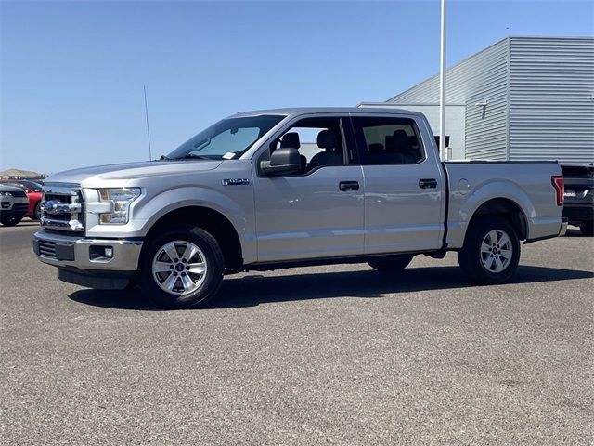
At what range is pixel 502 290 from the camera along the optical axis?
26.3ft

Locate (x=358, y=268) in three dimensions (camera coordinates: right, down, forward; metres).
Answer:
(0.95, 0.71, 10.30)

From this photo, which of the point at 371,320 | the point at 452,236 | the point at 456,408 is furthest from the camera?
the point at 452,236

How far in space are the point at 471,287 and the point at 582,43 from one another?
2532 centimetres

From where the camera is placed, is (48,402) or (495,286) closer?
(48,402)

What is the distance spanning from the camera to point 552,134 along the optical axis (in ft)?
98.8

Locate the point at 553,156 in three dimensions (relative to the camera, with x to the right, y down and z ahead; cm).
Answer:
(1166, -301, 3044)

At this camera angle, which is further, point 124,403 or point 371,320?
point 371,320

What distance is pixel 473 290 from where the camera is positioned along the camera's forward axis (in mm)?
8023

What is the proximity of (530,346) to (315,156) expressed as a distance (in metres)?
3.29

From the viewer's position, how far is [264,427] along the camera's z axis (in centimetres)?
366

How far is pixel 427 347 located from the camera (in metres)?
5.29

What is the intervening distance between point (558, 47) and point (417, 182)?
25335 mm

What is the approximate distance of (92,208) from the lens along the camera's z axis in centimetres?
648

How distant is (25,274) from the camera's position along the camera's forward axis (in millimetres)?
9734

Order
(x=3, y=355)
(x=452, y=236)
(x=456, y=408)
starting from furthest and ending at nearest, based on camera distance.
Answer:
(x=452, y=236) > (x=3, y=355) > (x=456, y=408)

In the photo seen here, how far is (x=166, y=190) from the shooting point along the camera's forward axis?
661 cm

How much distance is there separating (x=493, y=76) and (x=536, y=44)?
7.89 feet

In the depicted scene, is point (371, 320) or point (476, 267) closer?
point (371, 320)

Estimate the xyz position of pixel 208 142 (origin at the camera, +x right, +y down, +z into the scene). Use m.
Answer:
(-1.01, -0.91, 7.62)

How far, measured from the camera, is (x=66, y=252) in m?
6.60

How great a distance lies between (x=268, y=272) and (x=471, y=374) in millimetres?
5478

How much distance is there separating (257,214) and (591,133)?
2731 centimetres
